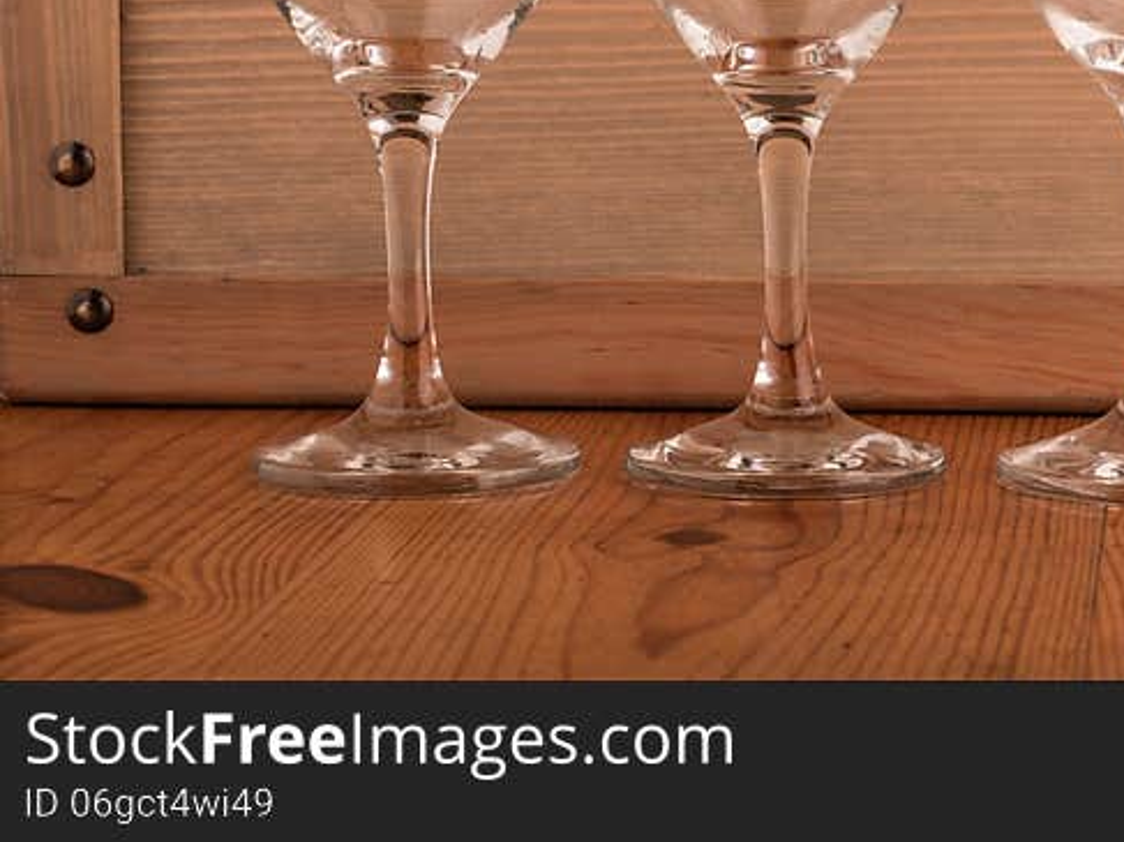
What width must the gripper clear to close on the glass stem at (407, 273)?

about 0.8 cm

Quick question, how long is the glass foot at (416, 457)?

about 6.6 cm

